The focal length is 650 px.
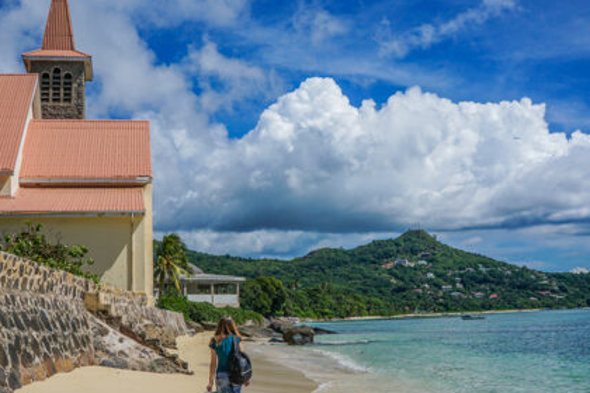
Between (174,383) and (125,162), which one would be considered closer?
(174,383)

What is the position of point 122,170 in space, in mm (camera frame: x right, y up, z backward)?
(-6971, 1044, -26384)

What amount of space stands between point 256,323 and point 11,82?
39115 mm

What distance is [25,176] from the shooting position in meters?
25.3

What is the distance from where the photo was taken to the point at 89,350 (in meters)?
11.6

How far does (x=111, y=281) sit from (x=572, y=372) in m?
16.9

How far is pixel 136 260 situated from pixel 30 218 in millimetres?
4022

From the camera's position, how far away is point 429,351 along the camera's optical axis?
33559 millimetres

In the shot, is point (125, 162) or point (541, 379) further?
point (125, 162)

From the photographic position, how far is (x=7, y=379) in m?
7.27

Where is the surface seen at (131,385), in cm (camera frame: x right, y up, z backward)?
(-261, -302, -1027)

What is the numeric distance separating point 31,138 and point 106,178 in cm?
430

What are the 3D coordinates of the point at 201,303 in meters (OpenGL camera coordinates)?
(-6.62, -7.62, -45.92)

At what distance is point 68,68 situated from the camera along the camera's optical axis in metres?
34.8

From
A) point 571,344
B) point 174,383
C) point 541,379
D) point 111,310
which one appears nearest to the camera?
point 174,383

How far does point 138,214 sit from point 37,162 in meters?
5.77

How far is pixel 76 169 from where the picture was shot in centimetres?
2605

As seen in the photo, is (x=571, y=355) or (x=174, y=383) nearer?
(x=174, y=383)

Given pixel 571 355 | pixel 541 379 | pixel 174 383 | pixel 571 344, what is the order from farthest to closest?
pixel 571 344 → pixel 571 355 → pixel 541 379 → pixel 174 383

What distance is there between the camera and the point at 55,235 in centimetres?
2319

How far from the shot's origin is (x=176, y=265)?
49086 millimetres

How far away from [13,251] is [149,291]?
253 inches

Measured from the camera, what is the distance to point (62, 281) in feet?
41.4
